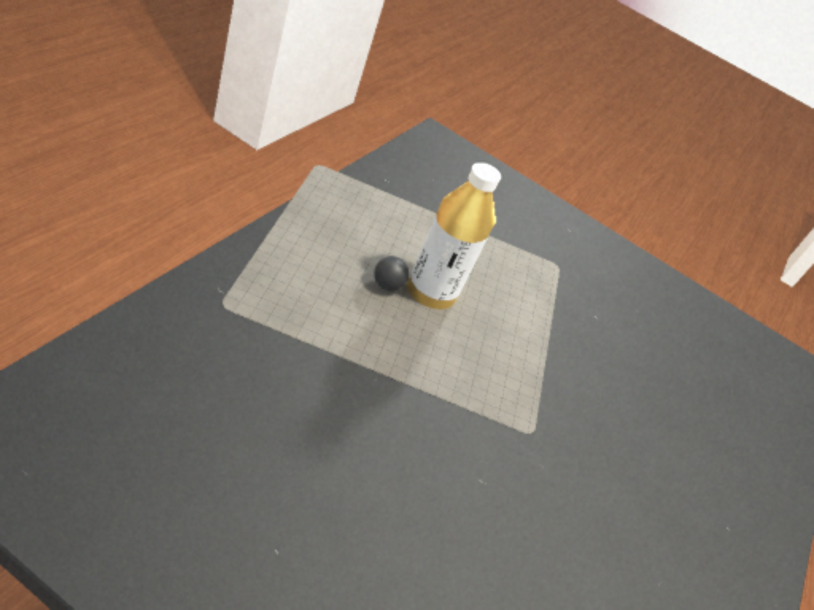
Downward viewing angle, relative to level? About 41°.
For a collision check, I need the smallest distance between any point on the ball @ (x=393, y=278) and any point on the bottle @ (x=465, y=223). About 0.6 cm.
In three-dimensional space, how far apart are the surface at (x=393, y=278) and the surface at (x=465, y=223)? About 10.6 cm.
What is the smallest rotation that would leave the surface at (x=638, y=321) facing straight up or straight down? About 0°.
